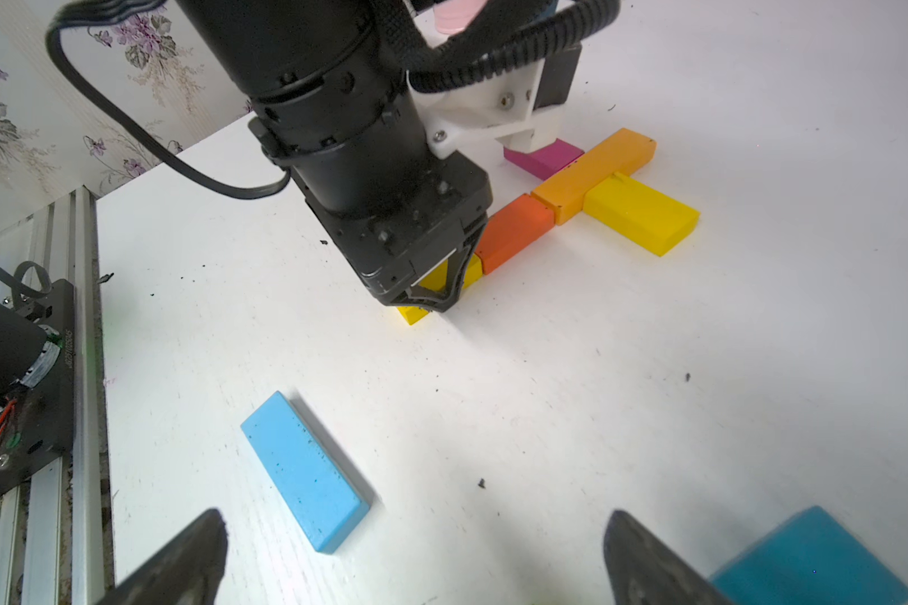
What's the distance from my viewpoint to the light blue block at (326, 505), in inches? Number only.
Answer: 7
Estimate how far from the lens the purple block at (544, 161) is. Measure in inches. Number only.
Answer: 11
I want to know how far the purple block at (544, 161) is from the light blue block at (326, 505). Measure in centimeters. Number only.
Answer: 27
